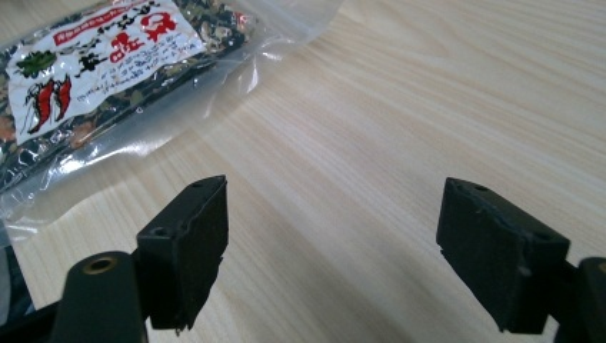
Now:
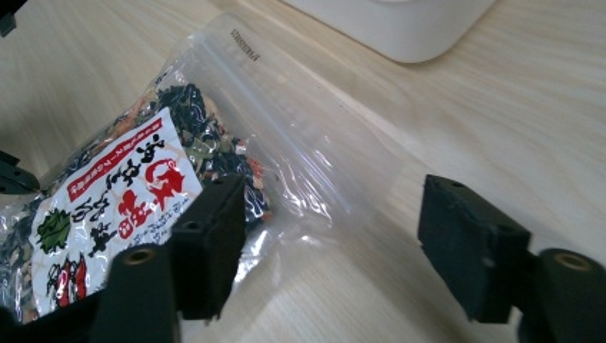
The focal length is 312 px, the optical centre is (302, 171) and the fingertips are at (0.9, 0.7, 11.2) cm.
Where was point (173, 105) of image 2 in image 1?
out of view
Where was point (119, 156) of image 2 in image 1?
[113, 15]
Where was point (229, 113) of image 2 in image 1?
out of view
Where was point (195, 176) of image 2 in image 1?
[187, 23]
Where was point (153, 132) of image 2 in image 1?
[149, 1]
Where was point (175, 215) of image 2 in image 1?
[167, 43]
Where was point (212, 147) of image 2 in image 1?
[203, 10]
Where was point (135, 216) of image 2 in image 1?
[127, 46]
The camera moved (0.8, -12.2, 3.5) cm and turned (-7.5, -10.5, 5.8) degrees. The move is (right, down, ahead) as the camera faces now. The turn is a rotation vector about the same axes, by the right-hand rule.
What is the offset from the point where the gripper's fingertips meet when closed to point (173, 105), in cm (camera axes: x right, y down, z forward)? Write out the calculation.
Match in image 1: out of view, so can't triangulate
Estimated depth ≈ 20.1 cm
Right of the camera = (x - centre x) · depth / focal length = (173 - 302) · 20.1 / 312 = -8.3 cm
Down from the camera = (y - centre y) · depth / focal length = (105 - 171) · 20.1 / 312 = -4.3 cm
Offset = (right, down, depth) - fingertips = (-8.3, -4.3, 20.1) - (0.9, 0.7, 11.2) = (-9.2, -5.0, 8.9) cm
Is that point where the fingertips would close? no
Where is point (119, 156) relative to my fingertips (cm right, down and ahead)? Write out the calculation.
Match in image 1: (113, 15)
Lens distortion: small
With the camera's turn undone = (113, 15) rotated by (7.5, 10.5, -5.8) degrees = (158, -5)
Shift in y = -5 - 156 = -161 px
Pixels from centre = -5 - 171 = -176 px
Depth = (focal length · move down - pixels from centre · move ahead) / shift = (312 · (-12.2) - (-176) · 3.5) / (-161) = (-3806.4 - (-616)) / (-161) = -3190.4 / (-161) = 19.8 cm
Right of the camera = (x - centre x) · depth / focal length = (119 - 302) · 19.8 / 312 = -11.6 cm
Down from the camera = (y - centre y) · depth / focal length = (156 - 171) · 19.8 / 312 = -1.0 cm
Offset = (right, down, depth) - fingertips = (-11.6, -1.0, 19.8) - (0.9, 0.7, 11.2) = (-12.5, -1.7, 8.6) cm
Is that point where the fingertips would close? no
